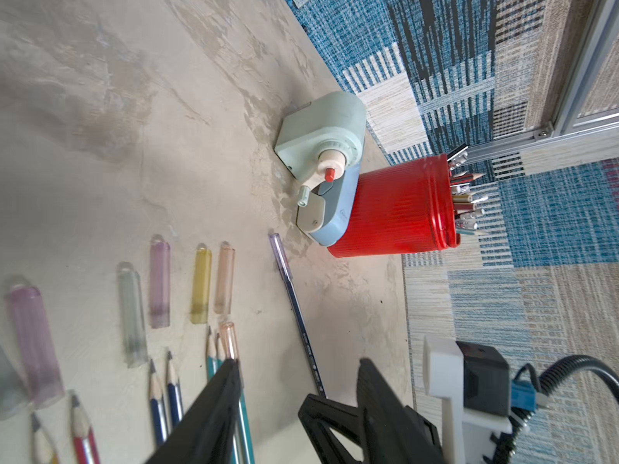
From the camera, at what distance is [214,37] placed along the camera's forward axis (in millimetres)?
226

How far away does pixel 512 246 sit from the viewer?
0.653 metres

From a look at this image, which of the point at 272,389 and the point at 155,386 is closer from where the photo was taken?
the point at 155,386

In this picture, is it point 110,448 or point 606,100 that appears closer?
point 110,448

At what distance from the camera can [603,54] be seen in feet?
1.414

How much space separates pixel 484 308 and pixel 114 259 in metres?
0.761

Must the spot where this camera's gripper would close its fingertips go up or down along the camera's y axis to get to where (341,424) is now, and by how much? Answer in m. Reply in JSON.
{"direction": "down", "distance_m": 0.091}

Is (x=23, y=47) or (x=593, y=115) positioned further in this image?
(x=593, y=115)

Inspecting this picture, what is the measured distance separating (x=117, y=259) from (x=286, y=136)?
7.34 inches

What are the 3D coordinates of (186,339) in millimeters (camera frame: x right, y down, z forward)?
(-80, 65, 168)

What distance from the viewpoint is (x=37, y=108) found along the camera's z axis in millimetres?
119

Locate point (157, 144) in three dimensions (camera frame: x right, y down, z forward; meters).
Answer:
(-0.101, -0.055, 0.168)

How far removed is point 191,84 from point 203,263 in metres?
0.130

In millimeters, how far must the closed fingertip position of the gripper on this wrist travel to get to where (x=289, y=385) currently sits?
175

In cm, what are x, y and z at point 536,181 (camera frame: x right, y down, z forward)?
(56.0, -11.9, 65.6)

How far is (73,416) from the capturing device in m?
0.116

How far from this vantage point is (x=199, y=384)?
0.171 meters

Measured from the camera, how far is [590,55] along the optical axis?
0.432 metres

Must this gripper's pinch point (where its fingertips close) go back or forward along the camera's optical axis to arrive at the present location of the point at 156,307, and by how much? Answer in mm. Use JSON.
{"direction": "forward", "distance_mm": 56}

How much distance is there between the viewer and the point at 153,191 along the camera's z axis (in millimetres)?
161

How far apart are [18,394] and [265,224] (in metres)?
0.180

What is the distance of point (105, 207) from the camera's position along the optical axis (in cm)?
13.8

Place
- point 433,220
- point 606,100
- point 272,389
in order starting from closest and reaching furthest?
point 272,389, point 433,220, point 606,100

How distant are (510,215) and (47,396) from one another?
841 millimetres

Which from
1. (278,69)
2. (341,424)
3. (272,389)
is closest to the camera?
(341,424)

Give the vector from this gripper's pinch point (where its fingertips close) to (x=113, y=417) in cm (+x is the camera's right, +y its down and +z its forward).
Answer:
(-9.5, 3.9, 3.3)

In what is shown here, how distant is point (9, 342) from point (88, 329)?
0.027m
